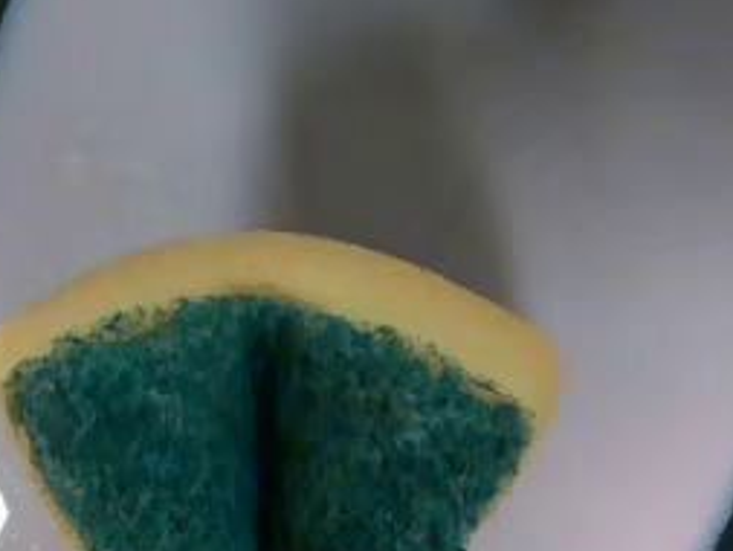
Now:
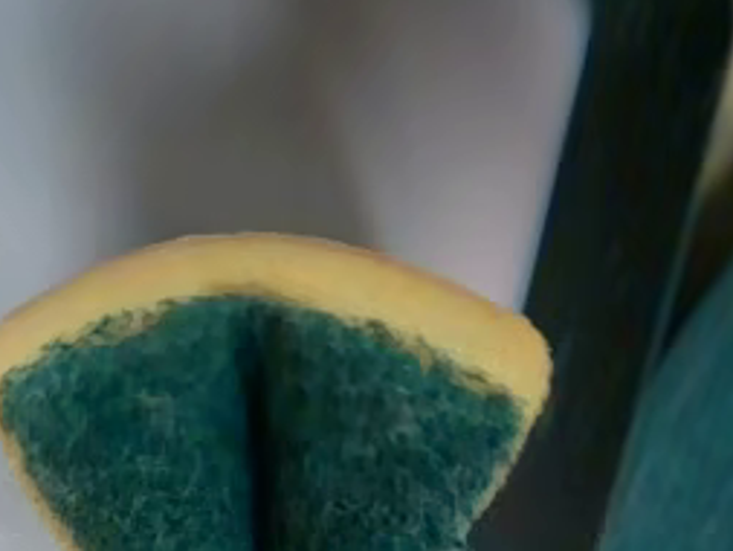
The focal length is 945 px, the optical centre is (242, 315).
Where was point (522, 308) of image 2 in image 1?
out of view
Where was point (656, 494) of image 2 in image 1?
out of view
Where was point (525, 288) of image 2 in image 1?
out of view
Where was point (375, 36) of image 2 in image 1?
[711, 11]
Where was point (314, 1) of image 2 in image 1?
out of view
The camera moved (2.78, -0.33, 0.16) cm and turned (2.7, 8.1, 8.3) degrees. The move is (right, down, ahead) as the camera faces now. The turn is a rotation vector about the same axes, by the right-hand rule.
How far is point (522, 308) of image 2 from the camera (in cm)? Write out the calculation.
Same point in image 1: out of view, so can't triangulate
Depth by eye ≈ 19.8 cm
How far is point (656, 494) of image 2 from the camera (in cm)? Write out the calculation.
Same point in image 1: out of view, so can't triangulate
Depth by eye ≈ 20.8 cm
